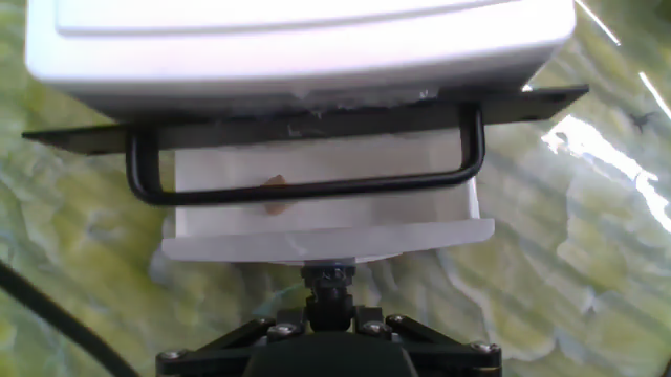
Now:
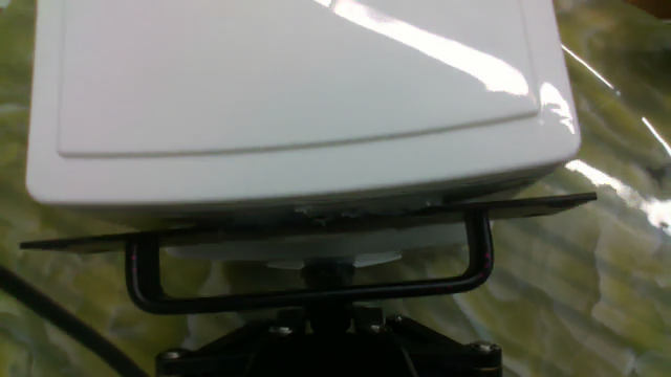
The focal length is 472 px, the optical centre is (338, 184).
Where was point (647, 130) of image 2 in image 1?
[635, 76]
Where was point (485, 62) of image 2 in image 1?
out of view
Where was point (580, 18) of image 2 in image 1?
out of view
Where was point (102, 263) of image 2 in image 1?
[84, 167]
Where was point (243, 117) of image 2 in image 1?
out of view
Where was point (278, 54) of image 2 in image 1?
out of view
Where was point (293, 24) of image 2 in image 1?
out of view
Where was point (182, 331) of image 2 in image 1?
[158, 239]
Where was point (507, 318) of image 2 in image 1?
[473, 250]
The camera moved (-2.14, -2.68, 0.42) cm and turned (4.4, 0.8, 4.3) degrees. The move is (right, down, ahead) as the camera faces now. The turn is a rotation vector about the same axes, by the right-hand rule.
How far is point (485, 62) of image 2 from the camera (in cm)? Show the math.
Match in image 1: out of view, so can't triangulate
Depth ~ 14.4 cm
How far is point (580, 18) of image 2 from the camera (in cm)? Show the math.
Match in image 1: out of view, so can't triangulate
Depth ~ 36.2 cm
